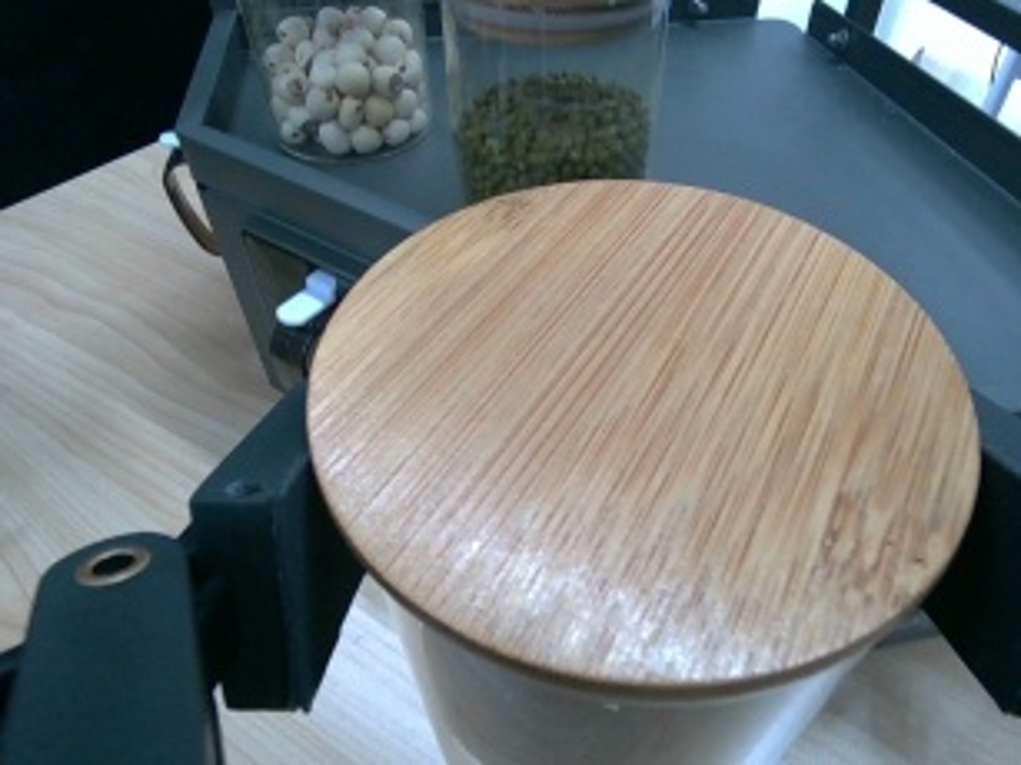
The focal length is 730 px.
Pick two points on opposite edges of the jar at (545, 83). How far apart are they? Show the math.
Physical span ≈ 6.0 cm
Edge pixels: (447, 83), (660, 83)
Span in pixels = 660 − 447 = 213 px
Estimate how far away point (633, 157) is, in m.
0.21
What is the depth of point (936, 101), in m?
0.29
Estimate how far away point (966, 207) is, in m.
0.26
